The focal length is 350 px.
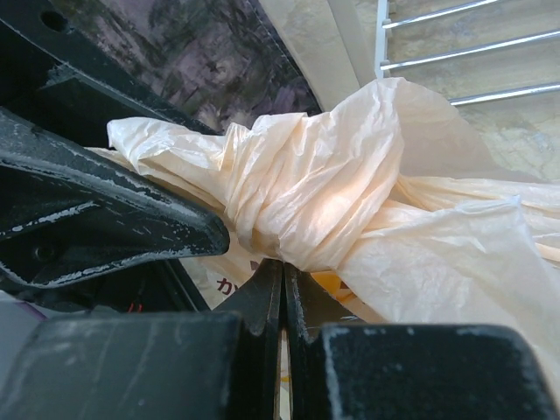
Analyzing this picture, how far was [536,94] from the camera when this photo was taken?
0.316 metres

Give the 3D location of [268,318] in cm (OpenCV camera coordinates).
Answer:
(-0.4, 2.3, 7.6)

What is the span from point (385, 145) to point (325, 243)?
3.5cm

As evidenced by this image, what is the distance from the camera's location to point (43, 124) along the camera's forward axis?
0.406ft

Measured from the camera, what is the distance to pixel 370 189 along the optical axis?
10.7 cm

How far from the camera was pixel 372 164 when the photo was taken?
10.6cm

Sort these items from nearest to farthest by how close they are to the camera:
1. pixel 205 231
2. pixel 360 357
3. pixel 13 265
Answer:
pixel 360 357 → pixel 205 231 → pixel 13 265

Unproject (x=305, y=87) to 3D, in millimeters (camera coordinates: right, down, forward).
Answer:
(18, -124, 334)

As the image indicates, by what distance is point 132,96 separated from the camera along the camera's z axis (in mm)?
102

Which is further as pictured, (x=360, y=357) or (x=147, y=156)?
(x=147, y=156)

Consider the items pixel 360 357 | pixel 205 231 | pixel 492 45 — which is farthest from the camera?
pixel 492 45

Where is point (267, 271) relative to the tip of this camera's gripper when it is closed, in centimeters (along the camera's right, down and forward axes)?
(-0.5, 0.1, -3.6)

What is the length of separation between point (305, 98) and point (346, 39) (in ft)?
0.308

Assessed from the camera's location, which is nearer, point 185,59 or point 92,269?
point 92,269

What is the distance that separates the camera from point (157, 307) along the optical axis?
1.364ft

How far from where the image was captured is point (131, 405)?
0.029m

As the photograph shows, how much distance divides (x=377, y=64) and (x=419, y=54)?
0.057 m

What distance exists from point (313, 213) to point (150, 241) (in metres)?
0.048

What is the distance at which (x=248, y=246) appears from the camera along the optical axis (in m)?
0.112

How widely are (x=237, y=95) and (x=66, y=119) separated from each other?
186 millimetres

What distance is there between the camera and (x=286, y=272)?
11.4cm

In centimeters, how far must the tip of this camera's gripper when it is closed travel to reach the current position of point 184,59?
18.3

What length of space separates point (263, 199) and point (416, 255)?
52mm

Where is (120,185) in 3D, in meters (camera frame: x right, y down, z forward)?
(-0.041, -0.008, 0.085)

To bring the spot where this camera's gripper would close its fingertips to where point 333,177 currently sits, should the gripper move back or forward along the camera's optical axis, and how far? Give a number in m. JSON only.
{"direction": "back", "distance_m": 0.045}

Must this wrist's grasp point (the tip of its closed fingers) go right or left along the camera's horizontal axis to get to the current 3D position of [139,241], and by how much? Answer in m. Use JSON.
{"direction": "left", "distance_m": 0.041}

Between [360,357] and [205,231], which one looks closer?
[360,357]
